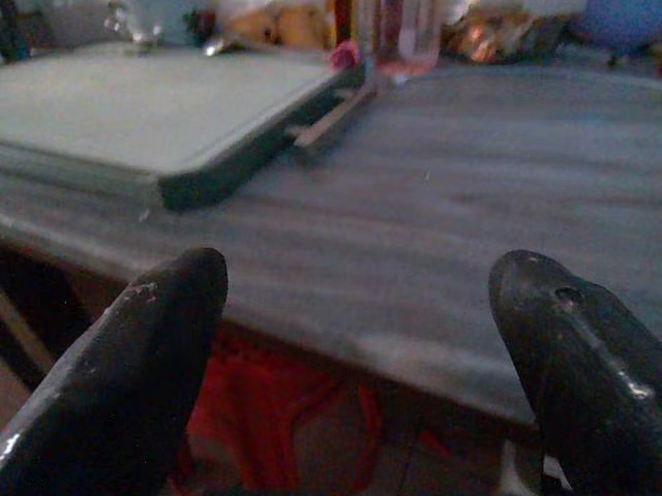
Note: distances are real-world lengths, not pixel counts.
distance the point at column 462, row 226 and the point at column 136, row 364
Reply in plain English. Answer: Somewhere around 0.18 meters.
Guess how far the point at column 136, row 364 is from the lens. Reply in plain English. Answer: 0.06 meters or so.
I'm checking: the point at column 486, row 215 further than 0.088 meters from the camera? Return a boolean. Answer: true
What is the depth value of the point at column 203, row 26? Reply in plain English. Answer: Looks like 0.48 meters.
what is distance of the point at column 378, row 373 to the camera
Reply in plain English. Answer: 0.16 meters.
I'm trying to figure out how much farther back the point at column 531, row 86 is than the point at column 148, row 454. Any idea? Reply in plain English. Answer: The point at column 531, row 86 sits 0.33 meters further back.
please estimate depth for the point at column 462, row 226
Reply in plain English. Answer: Its depth is about 0.21 meters.
